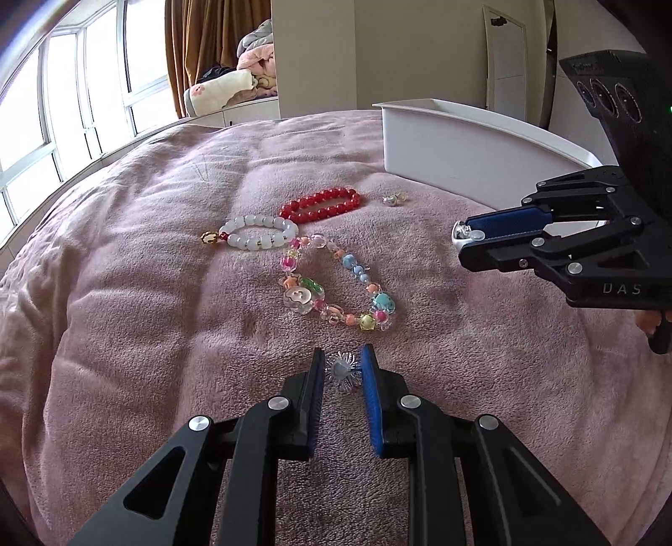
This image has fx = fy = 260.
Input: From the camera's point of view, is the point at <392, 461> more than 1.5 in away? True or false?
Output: True
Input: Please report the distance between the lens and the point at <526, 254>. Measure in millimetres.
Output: 101 mm
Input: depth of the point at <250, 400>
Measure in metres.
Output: 0.112 m
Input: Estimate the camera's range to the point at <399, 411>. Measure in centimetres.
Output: 7.5 cm
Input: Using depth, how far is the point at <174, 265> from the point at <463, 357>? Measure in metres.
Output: 0.209 m
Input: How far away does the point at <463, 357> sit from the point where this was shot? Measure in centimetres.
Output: 13.1 cm
